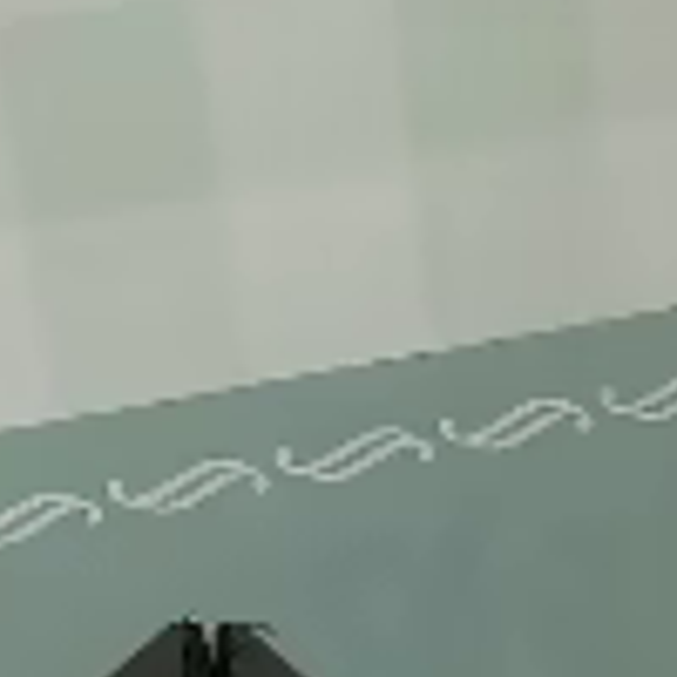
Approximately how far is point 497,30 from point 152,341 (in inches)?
3.68

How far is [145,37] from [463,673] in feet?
0.494

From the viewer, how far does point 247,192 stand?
1.075ft

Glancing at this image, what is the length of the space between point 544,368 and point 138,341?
0.086 m

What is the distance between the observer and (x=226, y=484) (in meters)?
0.336

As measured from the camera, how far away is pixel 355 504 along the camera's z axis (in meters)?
0.342

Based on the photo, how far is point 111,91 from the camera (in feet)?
1.047

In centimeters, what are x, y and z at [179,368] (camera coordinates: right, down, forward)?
(-3.2, 0.6, 33.0)

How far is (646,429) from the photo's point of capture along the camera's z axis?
13.91 inches

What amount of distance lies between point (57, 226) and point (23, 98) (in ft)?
0.084

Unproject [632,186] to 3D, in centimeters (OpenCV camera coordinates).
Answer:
(6.1, -3.1, 34.4)

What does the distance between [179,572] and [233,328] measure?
0.052 metres

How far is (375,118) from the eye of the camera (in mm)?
331

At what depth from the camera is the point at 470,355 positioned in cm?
34.3

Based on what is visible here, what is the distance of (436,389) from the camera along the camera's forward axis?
0.342 meters

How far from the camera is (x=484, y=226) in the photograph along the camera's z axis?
33.9 cm

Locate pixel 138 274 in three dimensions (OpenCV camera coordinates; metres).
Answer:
(-0.040, -0.013, 0.326)

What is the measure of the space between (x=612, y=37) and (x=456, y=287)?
2.34 inches
